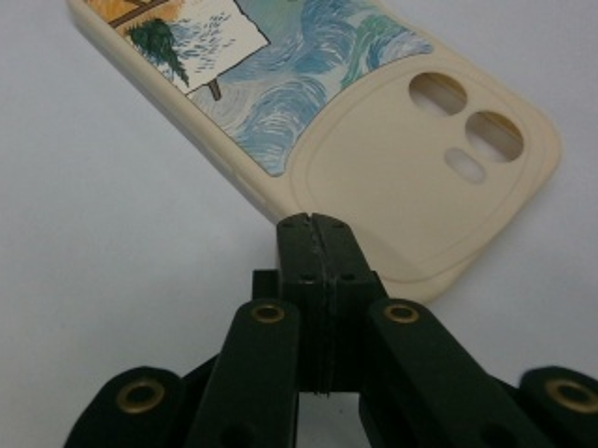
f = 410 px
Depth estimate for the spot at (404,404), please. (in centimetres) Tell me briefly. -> In camera coordinates, the spot at (404,404) has a depth of 5.7 cm.
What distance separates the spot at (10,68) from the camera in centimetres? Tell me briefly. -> The camera sees the spot at (10,68) at a depth of 13.9 cm.
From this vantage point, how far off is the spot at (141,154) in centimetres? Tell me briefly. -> The spot at (141,154) is at a depth of 12.9 cm.
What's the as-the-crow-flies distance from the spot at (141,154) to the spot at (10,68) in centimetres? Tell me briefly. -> The real-world distance between the spot at (141,154) and the spot at (10,68) is approximately 6.4 cm.
